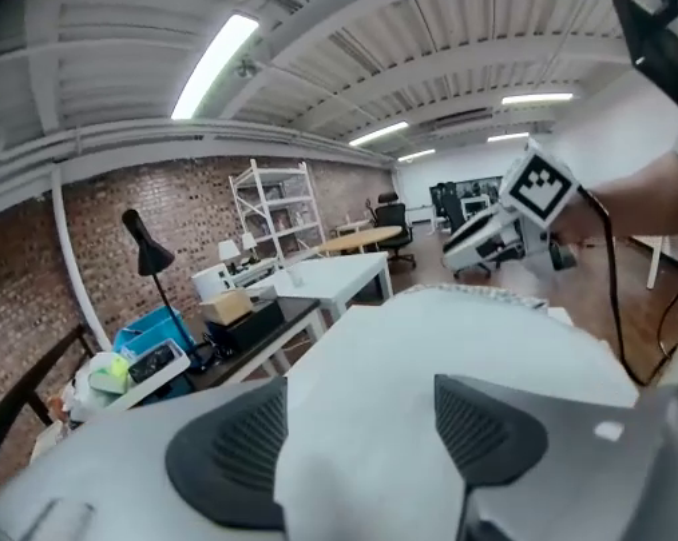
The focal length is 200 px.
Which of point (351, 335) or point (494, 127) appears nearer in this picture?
point (351, 335)

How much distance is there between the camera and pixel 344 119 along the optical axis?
3.653 m

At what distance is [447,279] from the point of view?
92.52 inches

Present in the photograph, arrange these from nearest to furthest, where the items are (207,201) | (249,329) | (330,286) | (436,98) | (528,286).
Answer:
(249,329) < (330,286) < (528,286) < (207,201) < (436,98)

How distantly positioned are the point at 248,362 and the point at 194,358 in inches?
7.81

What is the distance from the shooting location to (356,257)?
1.329 meters

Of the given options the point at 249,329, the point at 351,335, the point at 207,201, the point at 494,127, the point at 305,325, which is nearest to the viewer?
the point at 351,335

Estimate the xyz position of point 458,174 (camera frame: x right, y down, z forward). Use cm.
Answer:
(336.5, -285.2, 498.3)

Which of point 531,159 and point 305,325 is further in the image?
point 305,325

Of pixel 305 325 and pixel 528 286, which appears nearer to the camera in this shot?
pixel 305 325

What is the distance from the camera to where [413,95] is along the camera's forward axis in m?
2.975

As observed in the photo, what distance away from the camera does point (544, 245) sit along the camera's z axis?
0.518 ft

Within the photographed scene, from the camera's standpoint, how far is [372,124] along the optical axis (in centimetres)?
404.3

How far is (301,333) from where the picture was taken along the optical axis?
6.730 feet

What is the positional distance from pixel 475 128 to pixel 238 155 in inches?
234.30

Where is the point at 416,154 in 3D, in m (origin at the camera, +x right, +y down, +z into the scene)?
(2.139, -3.373, 5.119)

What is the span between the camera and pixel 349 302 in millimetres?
2459

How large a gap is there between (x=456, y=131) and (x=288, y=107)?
13.934 feet

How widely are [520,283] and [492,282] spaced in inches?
12.39

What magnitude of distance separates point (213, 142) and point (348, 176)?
3.373m

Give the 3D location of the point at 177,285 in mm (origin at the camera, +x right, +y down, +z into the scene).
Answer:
(-1941, 154, 2127)

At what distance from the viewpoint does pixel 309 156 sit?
3.918 meters

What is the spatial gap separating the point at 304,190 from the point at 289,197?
1.266ft
